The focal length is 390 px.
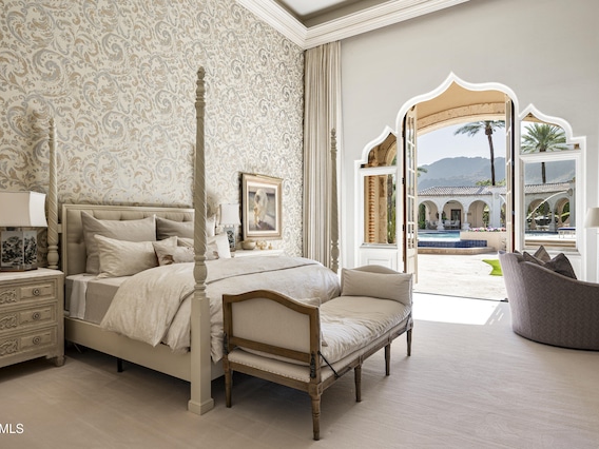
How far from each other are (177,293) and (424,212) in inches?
704

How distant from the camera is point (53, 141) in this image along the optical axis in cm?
328

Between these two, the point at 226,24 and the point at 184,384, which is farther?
the point at 226,24

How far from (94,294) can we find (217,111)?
297 centimetres

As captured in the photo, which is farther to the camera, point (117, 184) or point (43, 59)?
point (117, 184)

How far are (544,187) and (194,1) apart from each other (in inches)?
199

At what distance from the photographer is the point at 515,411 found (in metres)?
2.41

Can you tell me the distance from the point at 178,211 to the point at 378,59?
4.04m

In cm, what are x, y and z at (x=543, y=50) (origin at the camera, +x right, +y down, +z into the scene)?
(309, -222, 510)

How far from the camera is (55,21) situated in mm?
3371

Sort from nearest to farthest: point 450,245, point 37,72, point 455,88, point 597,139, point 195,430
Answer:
1. point 195,430
2. point 37,72
3. point 597,139
4. point 455,88
5. point 450,245

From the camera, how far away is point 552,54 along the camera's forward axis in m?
5.05

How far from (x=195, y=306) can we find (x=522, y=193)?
4730mm

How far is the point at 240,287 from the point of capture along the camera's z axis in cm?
264

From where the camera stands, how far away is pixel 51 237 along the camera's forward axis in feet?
10.8

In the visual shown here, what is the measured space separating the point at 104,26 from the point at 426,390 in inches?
167

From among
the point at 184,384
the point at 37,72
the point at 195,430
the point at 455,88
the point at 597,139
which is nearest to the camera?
the point at 195,430

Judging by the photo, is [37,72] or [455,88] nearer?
[37,72]

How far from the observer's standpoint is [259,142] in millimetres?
5869

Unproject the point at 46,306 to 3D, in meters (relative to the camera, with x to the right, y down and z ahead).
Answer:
(-1.92, 0.62, 2.92)

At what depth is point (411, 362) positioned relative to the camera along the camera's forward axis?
325 centimetres

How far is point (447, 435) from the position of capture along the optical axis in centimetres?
212

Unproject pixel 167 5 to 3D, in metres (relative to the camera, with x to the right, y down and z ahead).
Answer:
(-1.49, -2.46, 4.36)
